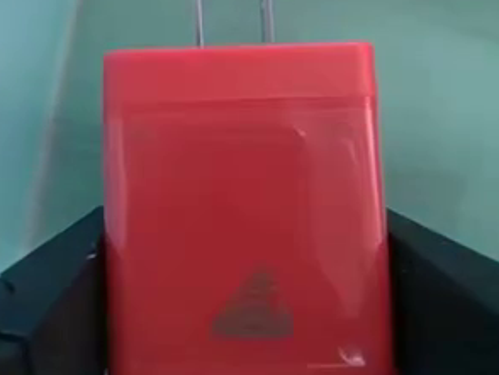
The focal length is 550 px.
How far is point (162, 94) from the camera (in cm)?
8.4
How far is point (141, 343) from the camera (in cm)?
8.0
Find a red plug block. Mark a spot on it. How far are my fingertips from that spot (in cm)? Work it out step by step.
Where the fingertips would meet: pixel (247, 227), depth ~ 10.9 cm
Red plug block: pixel (246, 243), depth ~ 8.2 cm
Forward = object depth - fingertip depth = 8.2 - 10.9 = -2.7 cm
Right of the fingertips ~ -0.3 cm
Down from the fingertips ~ -0.2 cm
Total distance = sqrt(forward**2 + right**2 + down**2) = sqrt((-2.7)**2 + (-0.3)**2 + (-0.2)**2) = 2.7 cm
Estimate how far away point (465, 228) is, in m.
0.125
